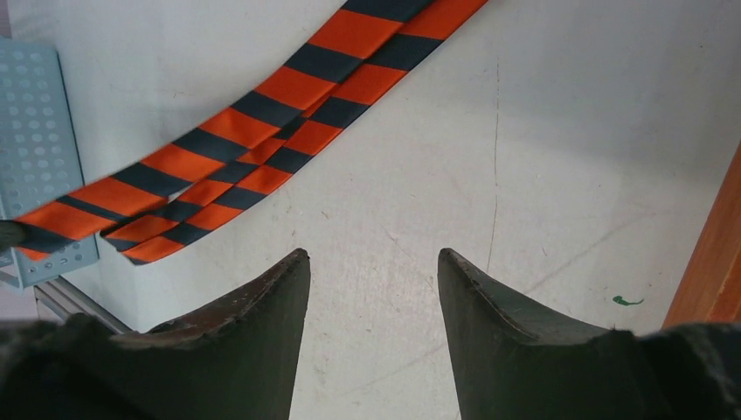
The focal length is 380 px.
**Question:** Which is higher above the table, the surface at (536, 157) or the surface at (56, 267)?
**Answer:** the surface at (56, 267)

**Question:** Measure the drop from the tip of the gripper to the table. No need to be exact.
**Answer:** about 89 mm

